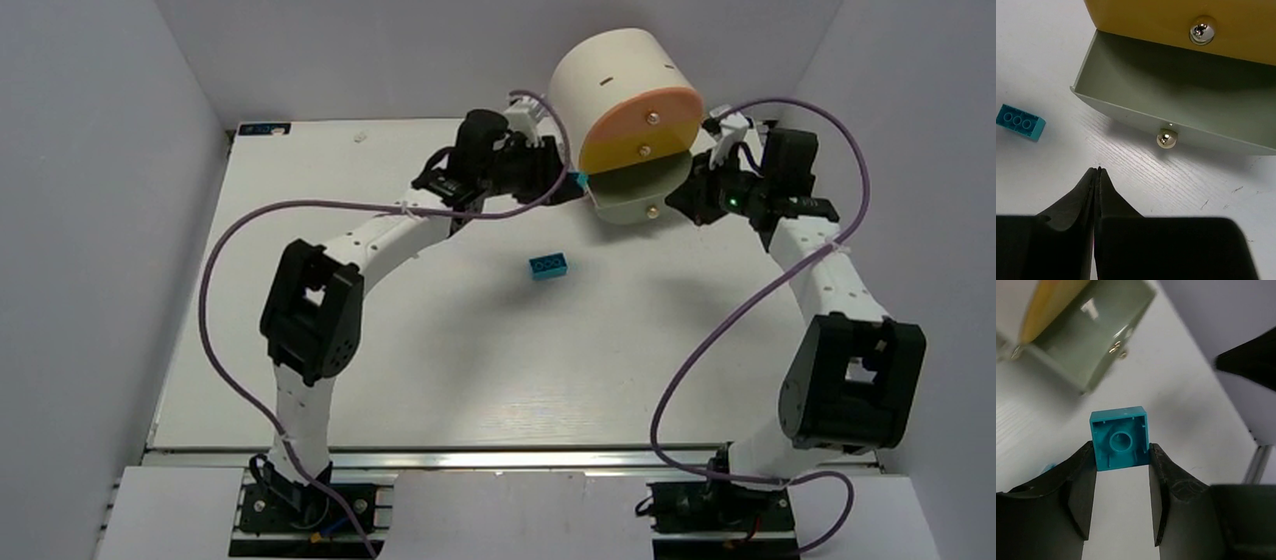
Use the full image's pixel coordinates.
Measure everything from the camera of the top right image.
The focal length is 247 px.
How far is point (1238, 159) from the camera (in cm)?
30.5
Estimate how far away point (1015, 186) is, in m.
0.348
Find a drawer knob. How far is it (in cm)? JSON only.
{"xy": [1167, 139], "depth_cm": 26.1}
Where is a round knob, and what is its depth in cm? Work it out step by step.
Location: (1202, 30)
Endpoints: (1189, 31), (1214, 31)
Size in pixels = 1214 - 1189 = 25 px
True size ≈ 2.0 cm
Depth = focal length × true size / size in pixels = 247 × 2.0 / 25 = 19.8 cm
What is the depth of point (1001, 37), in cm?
40.5
